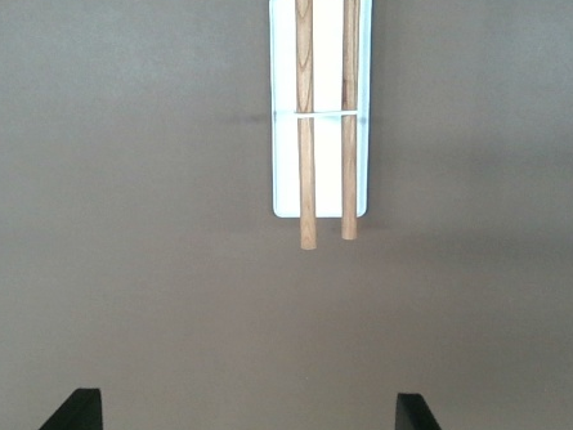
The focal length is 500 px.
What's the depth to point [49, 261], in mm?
612 millimetres
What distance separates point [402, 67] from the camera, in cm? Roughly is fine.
54 centimetres
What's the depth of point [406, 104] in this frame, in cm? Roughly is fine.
55 centimetres
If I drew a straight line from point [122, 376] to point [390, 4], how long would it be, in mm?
551 millimetres
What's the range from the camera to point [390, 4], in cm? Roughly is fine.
53 centimetres
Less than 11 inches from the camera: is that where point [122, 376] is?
no
